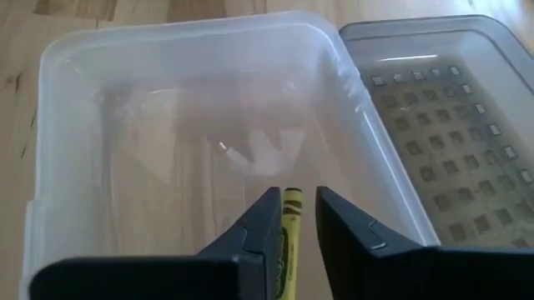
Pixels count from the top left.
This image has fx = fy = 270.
Q: How far must I push the gripper forward so the fingertips line up with the yellow crayon at (292, 198)? I need it in cm. Digits only.
A: 1.6
Q: How far is the yellow crayon at (292, 198) displaced vertically from the end effector's aim, in the end effector frame? I need it in cm. Digits only. Positive means down.
A: 1.1
